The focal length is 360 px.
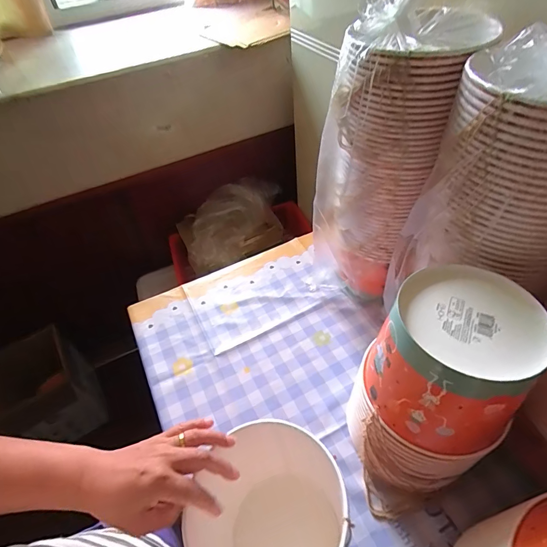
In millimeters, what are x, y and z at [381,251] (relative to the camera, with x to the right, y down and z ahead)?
(175, -36, 584)

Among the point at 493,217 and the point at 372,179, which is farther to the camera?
the point at 372,179

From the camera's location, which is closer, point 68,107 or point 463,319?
point 463,319

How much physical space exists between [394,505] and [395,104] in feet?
1.67

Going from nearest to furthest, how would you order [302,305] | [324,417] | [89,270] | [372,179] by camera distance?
[372,179] < [324,417] < [302,305] < [89,270]

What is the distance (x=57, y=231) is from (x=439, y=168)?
1.04m

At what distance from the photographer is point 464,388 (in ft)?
1.01

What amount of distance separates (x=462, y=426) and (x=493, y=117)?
28.0cm

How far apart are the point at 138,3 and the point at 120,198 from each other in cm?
90.0

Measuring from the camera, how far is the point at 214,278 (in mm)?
768

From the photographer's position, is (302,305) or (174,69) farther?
(174,69)

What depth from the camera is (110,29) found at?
4.246 feet

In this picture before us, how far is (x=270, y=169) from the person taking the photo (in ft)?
3.97

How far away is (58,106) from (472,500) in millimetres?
1092

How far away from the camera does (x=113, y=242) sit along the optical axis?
115.8cm

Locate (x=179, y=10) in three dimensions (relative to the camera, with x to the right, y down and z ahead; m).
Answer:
(-0.383, -1.073, 1.411)

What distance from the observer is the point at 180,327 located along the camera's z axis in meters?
0.69

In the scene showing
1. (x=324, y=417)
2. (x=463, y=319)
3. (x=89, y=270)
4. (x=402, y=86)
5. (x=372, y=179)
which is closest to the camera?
(x=463, y=319)

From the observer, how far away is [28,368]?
1.23m

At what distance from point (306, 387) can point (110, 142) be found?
0.87m

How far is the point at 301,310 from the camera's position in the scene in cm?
70.3

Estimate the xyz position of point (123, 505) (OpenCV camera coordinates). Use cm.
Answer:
(-14.1, 21.7, 33.6)

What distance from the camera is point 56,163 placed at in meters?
1.01
